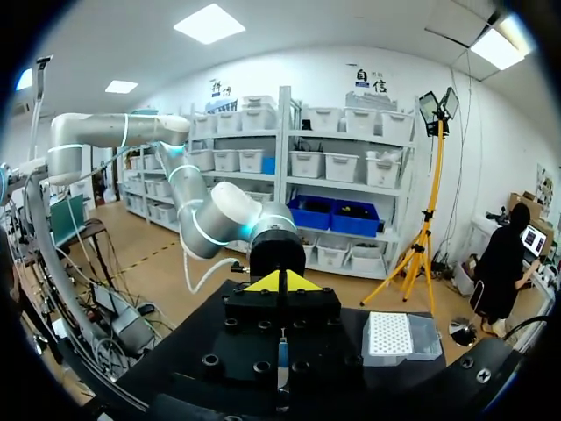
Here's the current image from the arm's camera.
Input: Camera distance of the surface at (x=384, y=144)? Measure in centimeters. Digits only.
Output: 141
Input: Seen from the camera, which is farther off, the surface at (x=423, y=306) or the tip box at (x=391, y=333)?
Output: surface at (x=423, y=306)
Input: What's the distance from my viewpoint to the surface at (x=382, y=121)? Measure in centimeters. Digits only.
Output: 125
